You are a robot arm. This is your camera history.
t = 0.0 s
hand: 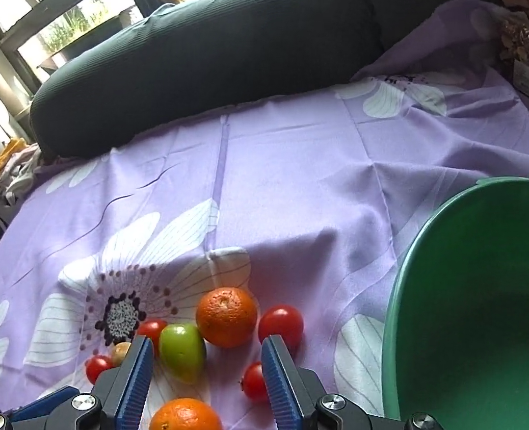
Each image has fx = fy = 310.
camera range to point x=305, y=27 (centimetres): 45
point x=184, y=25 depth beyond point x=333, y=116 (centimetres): 8
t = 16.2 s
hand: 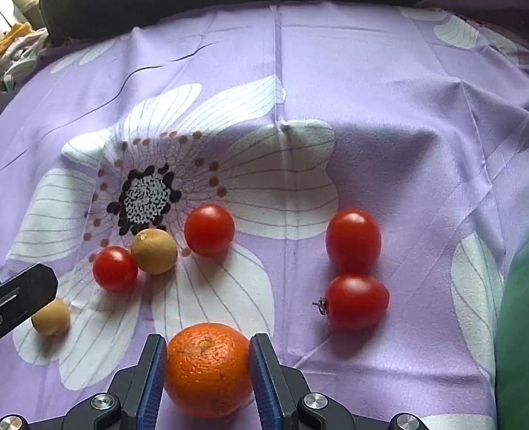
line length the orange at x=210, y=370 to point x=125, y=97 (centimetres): 26
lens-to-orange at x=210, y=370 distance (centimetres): 10
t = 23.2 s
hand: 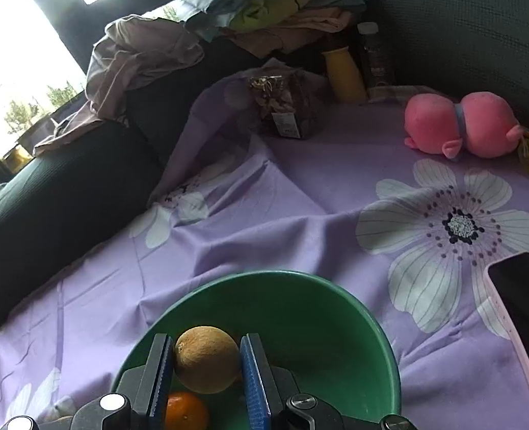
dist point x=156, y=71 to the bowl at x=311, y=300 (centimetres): 53
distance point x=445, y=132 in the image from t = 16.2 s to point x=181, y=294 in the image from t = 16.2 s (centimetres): 19
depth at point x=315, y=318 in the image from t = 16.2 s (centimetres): 15
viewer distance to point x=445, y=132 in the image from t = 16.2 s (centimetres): 17
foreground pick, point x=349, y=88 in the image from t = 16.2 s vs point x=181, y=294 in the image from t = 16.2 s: point x=181, y=294 in the image from t = 16.2 s
